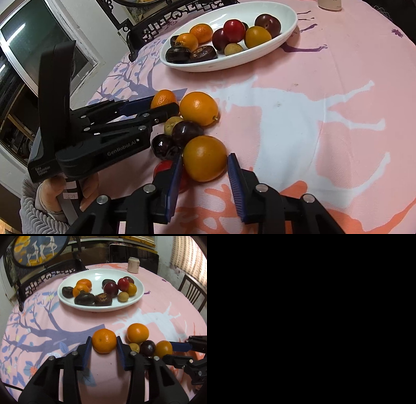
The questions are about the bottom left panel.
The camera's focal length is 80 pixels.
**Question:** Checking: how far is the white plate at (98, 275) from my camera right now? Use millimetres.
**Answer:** About 291 mm.

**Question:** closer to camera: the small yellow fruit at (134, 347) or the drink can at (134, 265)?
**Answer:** The small yellow fruit is the nearer one.

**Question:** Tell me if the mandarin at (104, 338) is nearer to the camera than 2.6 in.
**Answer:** no

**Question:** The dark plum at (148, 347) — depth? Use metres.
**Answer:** Close to 0.096 m.

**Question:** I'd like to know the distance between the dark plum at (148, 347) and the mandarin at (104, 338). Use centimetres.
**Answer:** About 6.6 cm, straight-line.

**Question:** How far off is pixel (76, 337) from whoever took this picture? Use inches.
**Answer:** The camera is 5.4 in from pixel (76, 337).

